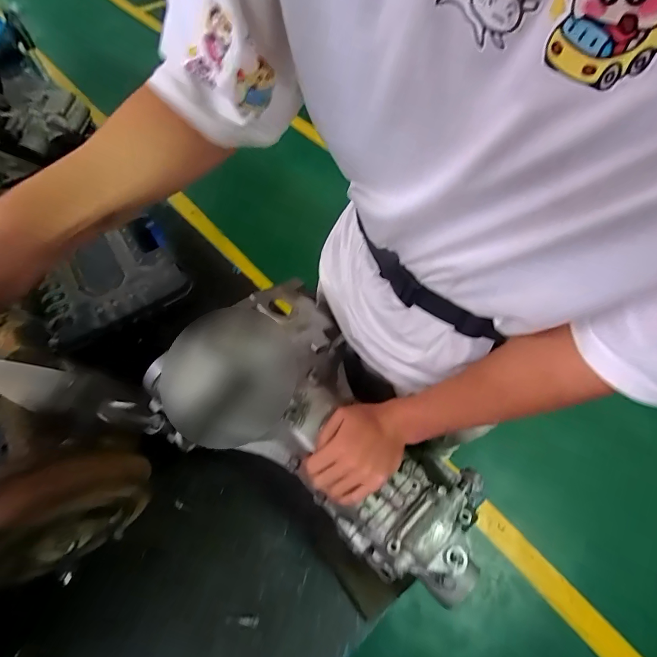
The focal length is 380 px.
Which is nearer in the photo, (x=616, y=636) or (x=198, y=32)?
(x=198, y=32)

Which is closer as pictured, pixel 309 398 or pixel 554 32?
pixel 554 32

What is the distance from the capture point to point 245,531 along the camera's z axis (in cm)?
59.9

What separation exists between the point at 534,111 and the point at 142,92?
30.0 cm

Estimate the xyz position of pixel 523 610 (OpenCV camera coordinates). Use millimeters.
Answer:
(575, 835, 1118)

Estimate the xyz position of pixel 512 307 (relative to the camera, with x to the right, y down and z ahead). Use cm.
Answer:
(15.2, -1.7, 31.1)

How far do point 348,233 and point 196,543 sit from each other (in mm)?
524

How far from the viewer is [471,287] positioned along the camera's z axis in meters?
0.336

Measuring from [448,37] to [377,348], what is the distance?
34.9 centimetres

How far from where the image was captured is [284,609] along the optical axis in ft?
1.774

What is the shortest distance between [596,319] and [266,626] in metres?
0.571

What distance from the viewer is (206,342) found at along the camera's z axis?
44.7 cm

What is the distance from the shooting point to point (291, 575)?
56.2 cm

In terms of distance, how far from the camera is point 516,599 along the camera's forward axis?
3.691 ft

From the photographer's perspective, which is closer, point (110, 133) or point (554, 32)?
point (554, 32)

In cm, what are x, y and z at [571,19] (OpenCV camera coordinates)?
(10.0, -12.7, 15.5)

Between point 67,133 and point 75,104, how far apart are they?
89mm

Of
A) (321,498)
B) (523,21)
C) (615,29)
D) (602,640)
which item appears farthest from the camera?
(602,640)

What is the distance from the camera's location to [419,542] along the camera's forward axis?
395 mm

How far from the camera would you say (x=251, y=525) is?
602 millimetres

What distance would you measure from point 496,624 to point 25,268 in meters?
1.414

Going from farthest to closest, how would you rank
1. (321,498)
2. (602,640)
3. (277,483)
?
(602,640), (277,483), (321,498)

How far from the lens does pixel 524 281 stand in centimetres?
27.5
